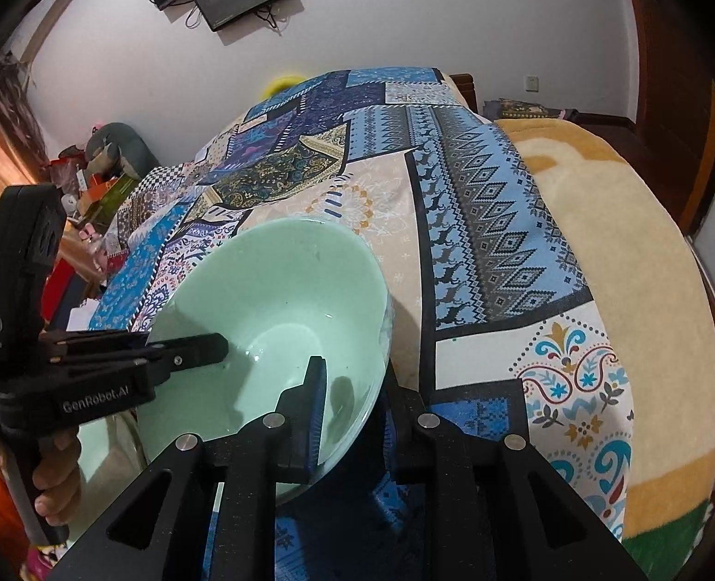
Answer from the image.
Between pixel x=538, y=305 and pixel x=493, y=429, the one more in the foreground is pixel x=493, y=429.
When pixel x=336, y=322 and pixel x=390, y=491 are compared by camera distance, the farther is pixel x=336, y=322.
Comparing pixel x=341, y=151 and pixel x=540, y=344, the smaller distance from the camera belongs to pixel x=540, y=344.
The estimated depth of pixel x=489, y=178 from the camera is 6.3 inches.
